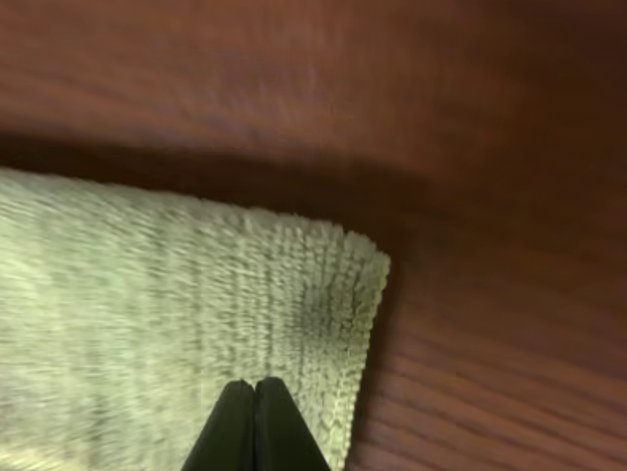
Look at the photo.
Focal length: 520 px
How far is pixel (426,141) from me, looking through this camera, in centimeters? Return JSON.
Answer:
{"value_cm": 12.6}
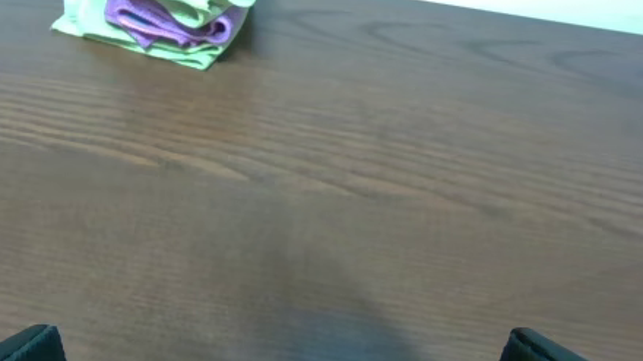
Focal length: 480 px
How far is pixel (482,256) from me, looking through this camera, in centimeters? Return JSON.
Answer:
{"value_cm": 31.3}
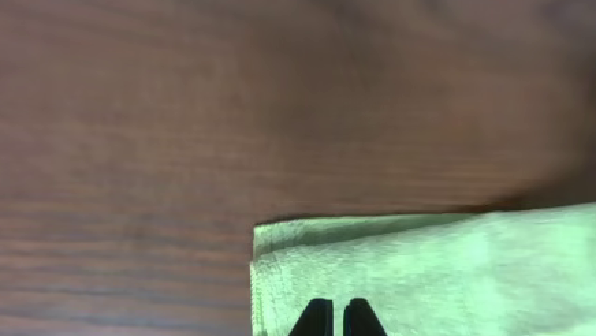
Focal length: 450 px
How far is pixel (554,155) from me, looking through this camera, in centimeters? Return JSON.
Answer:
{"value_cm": 35.1}
